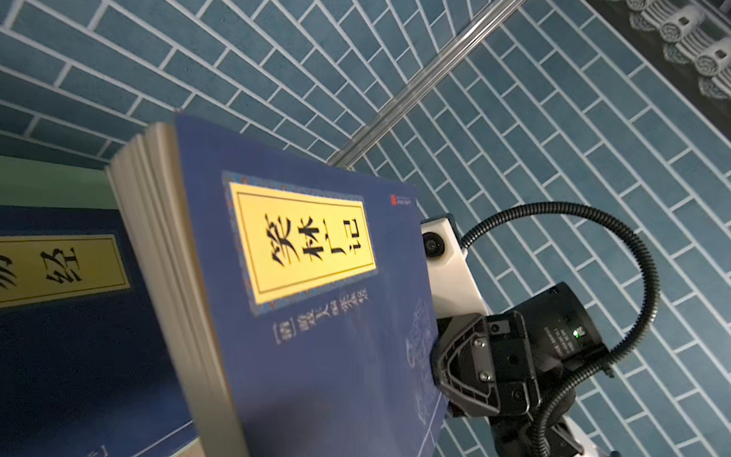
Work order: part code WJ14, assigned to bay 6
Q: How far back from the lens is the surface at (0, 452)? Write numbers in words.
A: one hundred twenty millimetres
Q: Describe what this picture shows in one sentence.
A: A dark blue book with a yellow title label is in front of a black and white robotic arm, with another blue book to the left and blue brick-patterned tiles behind.
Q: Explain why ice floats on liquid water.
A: Ice is less dense than liquid water because its molecules are spaced farther apart when frozen.
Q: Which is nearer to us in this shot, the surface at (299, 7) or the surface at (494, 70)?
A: the surface at (299, 7)
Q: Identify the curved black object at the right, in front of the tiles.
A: It is a ribbed black cable or hose looping from the robotic arm.
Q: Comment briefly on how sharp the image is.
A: Slightly soft, but mostly clear
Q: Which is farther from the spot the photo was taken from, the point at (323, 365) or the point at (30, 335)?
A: the point at (30, 335)
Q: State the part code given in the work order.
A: WJ14
